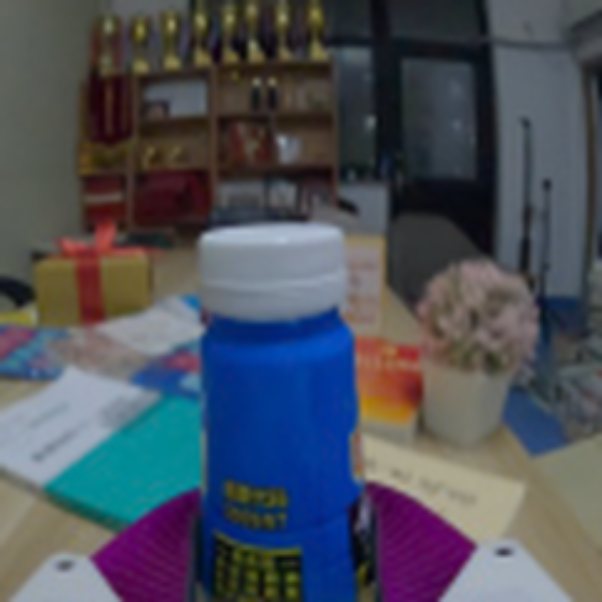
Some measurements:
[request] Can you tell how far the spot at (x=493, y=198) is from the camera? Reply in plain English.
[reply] The spot at (x=493, y=198) appears at a camera distance of 11.0 feet.
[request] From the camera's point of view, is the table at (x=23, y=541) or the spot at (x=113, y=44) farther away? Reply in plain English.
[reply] Between the spot at (x=113, y=44) and the table at (x=23, y=541), the object deeper in the scene is the spot at (x=113, y=44).
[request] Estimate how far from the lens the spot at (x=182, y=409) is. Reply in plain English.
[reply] The spot at (x=182, y=409) lies at roughly 1.5 feet from the camera.
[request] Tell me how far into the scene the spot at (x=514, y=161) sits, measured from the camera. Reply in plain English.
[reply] From the viewpoint of this photo, the spot at (x=514, y=161) is 10.8 feet away.
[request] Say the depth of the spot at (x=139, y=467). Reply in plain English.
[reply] Seen from the camera, the spot at (x=139, y=467) lies at a depth of 1.1 feet.
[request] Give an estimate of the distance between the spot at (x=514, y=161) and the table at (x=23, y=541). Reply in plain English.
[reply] The segment joining the spot at (x=514, y=161) and the table at (x=23, y=541) has a length of 12.5 feet.
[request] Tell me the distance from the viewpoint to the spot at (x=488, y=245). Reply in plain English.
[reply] From where the picture was taken, the spot at (x=488, y=245) is about 11.5 feet away.
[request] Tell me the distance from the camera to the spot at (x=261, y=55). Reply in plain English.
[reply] From the lens, the spot at (x=261, y=55) is about 9.4 feet away.
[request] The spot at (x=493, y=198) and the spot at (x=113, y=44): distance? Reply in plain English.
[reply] The actual distance between the spot at (x=493, y=198) and the spot at (x=113, y=44) is close to 10.4 feet.
